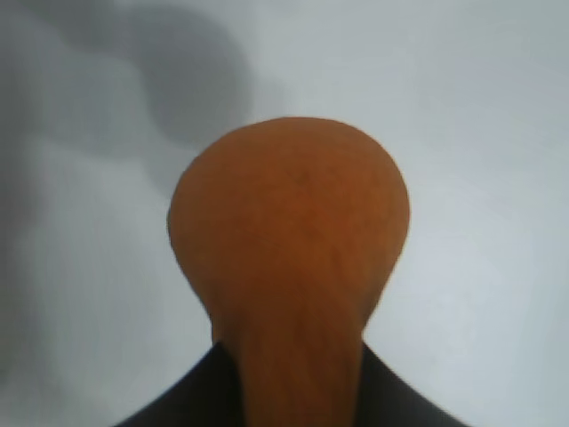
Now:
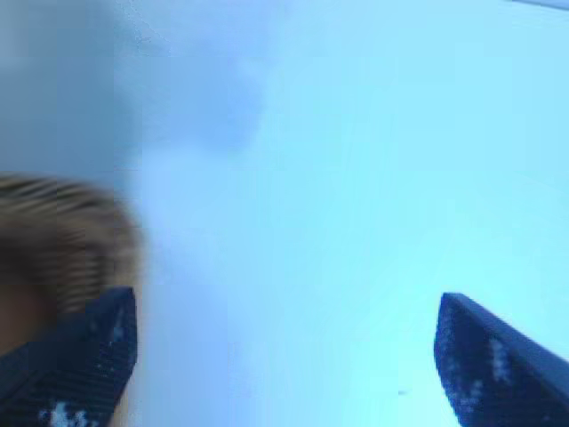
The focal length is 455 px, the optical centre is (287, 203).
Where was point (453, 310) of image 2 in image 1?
on the gripper
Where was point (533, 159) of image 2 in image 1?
[393, 11]
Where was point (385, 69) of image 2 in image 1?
out of view
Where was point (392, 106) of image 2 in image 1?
out of view
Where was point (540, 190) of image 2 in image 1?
[404, 41]
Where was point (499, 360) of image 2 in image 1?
on the gripper
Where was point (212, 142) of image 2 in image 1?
[89, 45]
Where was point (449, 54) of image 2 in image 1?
out of view
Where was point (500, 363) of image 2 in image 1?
on the gripper
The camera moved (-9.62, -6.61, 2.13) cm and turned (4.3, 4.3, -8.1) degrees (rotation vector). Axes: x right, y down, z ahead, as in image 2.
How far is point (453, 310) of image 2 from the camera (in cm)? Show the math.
Same point in image 1: it moves with the camera, so can't triangulate
Depth ~ 11.1 cm
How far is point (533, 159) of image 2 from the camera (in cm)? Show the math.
Same point in image 1: (393, 11)
Lens distortion: small
Corrected for the turn = (393, 11) rotated by (-4.3, -4.3, 8.1) degrees = (378, 66)
Parallax in x = 378 - 533 = -155 px
Pixels from centre = 378 - 287 = 91 px
Depth = (focal length * move right - pixels from centre * move ahead) / parallax = (455 * (-9.62) - 91 * 2.13) / (-155) = (-4377.1 - 193.83) / (-155) = -4570.93 / (-155) = 29.5 cm
